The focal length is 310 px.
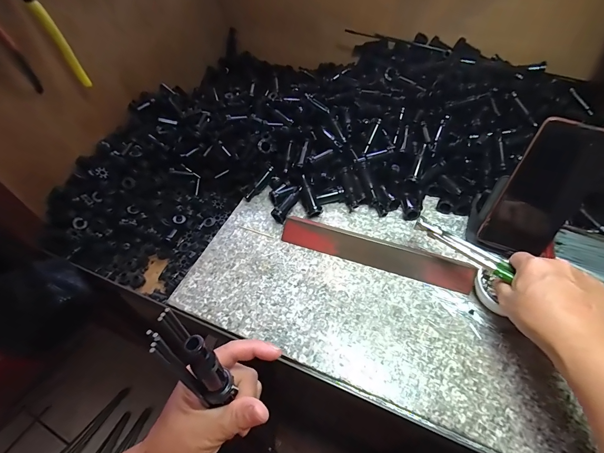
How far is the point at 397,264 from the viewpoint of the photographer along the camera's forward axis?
419mm

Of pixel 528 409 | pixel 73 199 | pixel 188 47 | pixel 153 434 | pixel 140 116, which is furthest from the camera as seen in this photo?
pixel 188 47

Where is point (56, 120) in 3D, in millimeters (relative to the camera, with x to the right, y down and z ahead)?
(-374, -162, 465)

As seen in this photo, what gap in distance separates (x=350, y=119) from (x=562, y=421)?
47.8cm

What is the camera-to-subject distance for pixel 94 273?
44.2 cm

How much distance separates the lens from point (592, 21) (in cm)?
48.4

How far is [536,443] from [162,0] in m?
0.836

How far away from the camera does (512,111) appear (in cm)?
50.5

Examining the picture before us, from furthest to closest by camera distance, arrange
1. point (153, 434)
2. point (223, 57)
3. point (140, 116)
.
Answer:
point (223, 57)
point (140, 116)
point (153, 434)

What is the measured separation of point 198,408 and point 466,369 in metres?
0.285

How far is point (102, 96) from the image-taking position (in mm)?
516

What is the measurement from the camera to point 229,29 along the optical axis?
723 millimetres

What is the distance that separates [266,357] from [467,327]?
0.259 meters

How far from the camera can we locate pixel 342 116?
1.775 ft

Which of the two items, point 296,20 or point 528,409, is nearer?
point 528,409

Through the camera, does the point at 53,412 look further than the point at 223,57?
Yes

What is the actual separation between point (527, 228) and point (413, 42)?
0.403 m

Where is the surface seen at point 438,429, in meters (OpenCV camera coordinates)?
(0.138, 0.205, 0.308)

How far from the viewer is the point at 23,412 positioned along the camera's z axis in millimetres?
1055

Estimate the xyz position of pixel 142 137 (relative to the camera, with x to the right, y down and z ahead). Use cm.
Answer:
(-27.1, -15.1, 52.0)

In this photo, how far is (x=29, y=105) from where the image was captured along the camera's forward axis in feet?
1.340

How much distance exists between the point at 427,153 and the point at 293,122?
236 millimetres

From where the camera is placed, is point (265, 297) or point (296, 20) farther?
point (296, 20)
